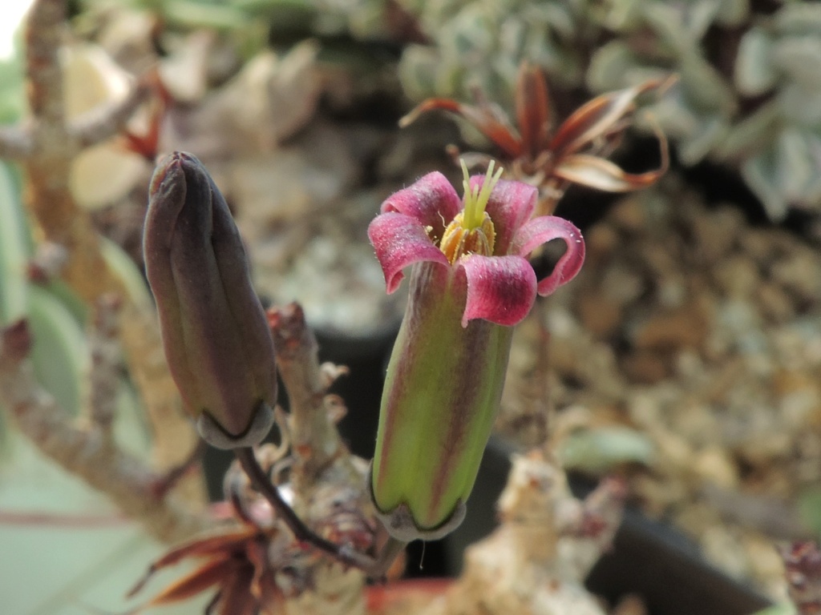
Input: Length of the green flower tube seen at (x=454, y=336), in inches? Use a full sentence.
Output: Measured along its longest side, the green flower tube seen at (x=454, y=336) is about 0.8 in.
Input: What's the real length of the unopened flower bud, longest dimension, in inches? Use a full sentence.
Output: Judging from the image, the unopened flower bud is about 0.7 in long.
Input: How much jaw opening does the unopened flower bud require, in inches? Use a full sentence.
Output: The real width of the unopened flower bud is roughly 0.2 in.
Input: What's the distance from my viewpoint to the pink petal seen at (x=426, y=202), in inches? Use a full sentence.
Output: Seen from the camera, the pink petal seen at (x=426, y=202) lies at a depth of 2.5 in.
